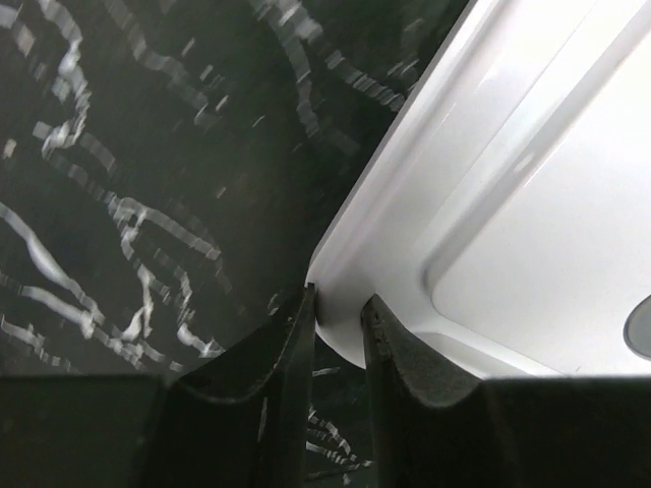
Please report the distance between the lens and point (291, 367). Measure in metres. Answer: 0.093 metres
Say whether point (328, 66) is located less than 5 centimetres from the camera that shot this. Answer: no
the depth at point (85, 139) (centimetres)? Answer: 14.2 centimetres
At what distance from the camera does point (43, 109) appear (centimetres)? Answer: 13.9 centimetres
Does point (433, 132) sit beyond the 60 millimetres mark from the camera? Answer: yes
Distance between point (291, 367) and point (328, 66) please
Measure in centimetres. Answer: 8.0 centimetres
